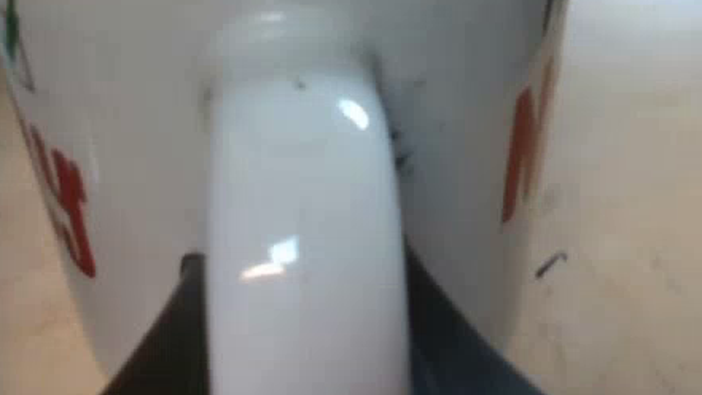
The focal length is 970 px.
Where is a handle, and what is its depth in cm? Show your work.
Position in the image: (308, 324)
Edge pixels: (209, 242), (401, 242)
Apparent size = 401 - 209 = 192 px
Actual size ≈ 1.8 cm
Depth = focal length * actual size / apparent size = 970 * 1.8 / 192 = 9.1 cm
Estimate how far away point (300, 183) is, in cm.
8.9
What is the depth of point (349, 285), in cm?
8.6
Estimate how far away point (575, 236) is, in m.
0.239
